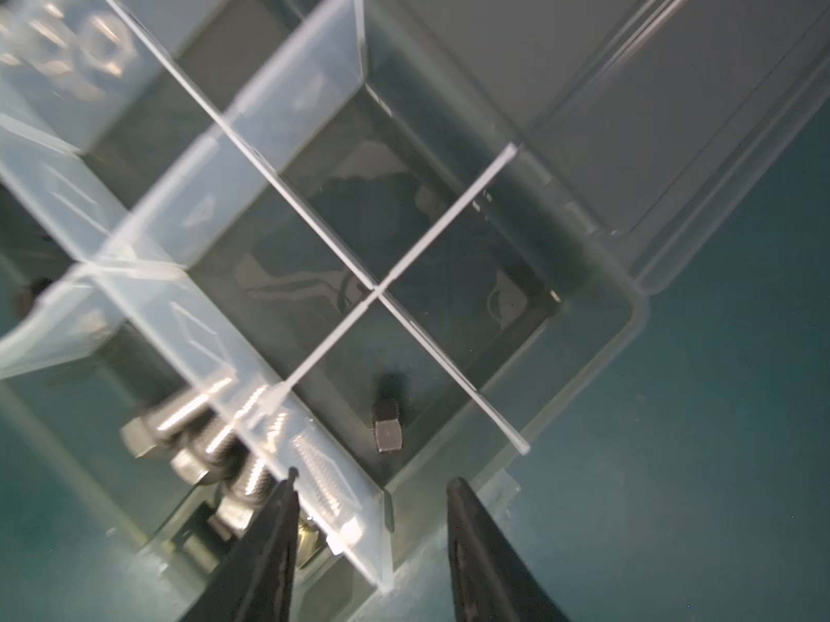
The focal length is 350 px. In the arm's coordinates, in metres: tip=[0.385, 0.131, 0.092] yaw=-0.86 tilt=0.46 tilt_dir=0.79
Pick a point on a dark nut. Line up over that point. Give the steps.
Dark nut: pixel (387, 428)
Where the gripper would land: (368, 411)
Offset right in the image: about 0.009 m
Offset up in the image: about -0.005 m
Image right, in the arm's axes = (cos(yaw), sin(yaw)) = (cos(-0.86), sin(-0.86)) = (0.652, -0.758)
Image up, in the arm's axes = (-sin(yaw), cos(yaw)) = (0.758, 0.652)
Move = offset right * image right + offset up * image up = 0.009 * (0.652, -0.758) + (-0.005) * (0.758, 0.652) = (0.002, -0.010) m
Goal = tip + move = (0.385, 0.131) + (0.002, -0.010) = (0.387, 0.121) m
Length of the move = sqrt(0.002^2 + (-0.010)^2) = 0.010 m
Lined up already (within 0.02 m)? 0.010 < 0.02, so yes
